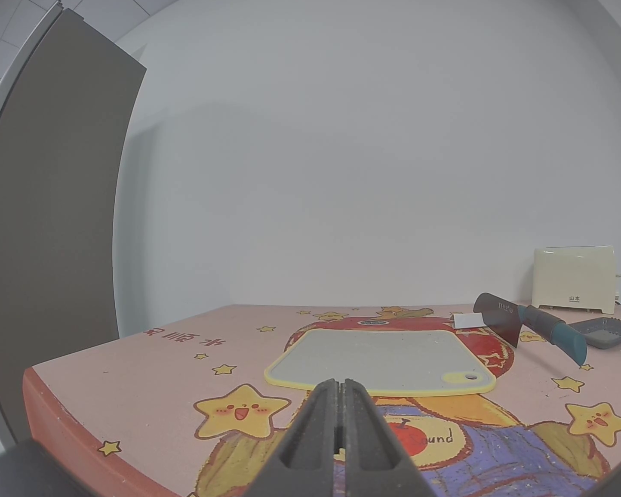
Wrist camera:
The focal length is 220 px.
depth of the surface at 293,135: 68.4 cm.
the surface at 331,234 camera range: 63.1 cm.
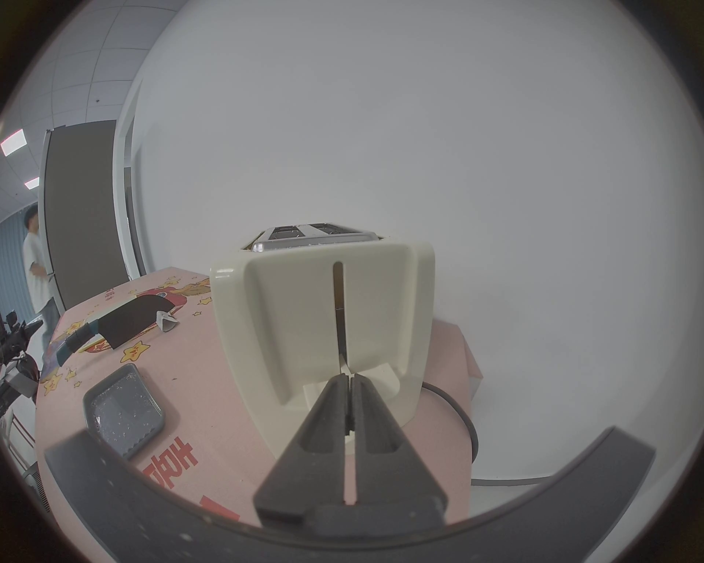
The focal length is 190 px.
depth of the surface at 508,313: 25.3 cm.
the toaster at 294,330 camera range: 8.3 cm.
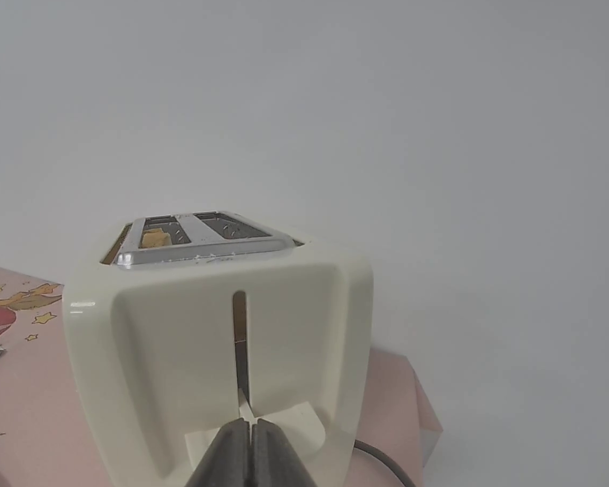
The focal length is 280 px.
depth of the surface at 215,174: 30.8 cm.
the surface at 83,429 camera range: 14.9 cm.
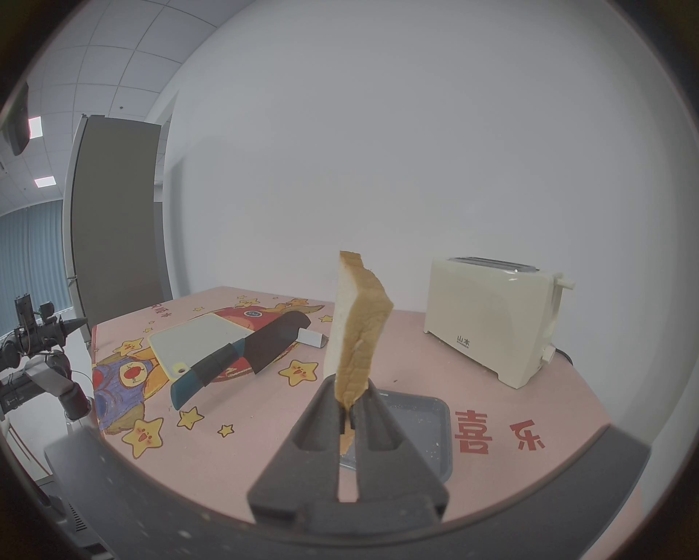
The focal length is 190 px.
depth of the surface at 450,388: 21.5 cm.
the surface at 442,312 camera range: 31.6 cm.
